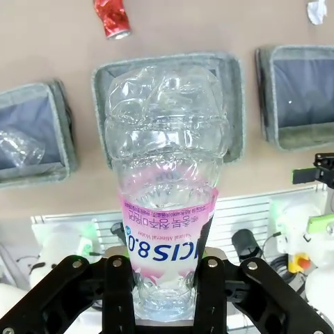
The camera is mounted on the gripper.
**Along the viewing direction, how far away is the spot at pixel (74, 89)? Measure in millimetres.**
About 519 millimetres.

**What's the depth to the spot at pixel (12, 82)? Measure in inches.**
The spot at pixel (12, 82) sits about 19.8 inches away.

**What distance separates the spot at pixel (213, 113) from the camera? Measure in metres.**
Somewhere near 0.090 metres.

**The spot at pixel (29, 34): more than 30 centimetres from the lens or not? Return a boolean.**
true

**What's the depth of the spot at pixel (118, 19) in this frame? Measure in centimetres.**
Around 43.8 centimetres.

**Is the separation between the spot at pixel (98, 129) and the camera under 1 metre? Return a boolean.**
true

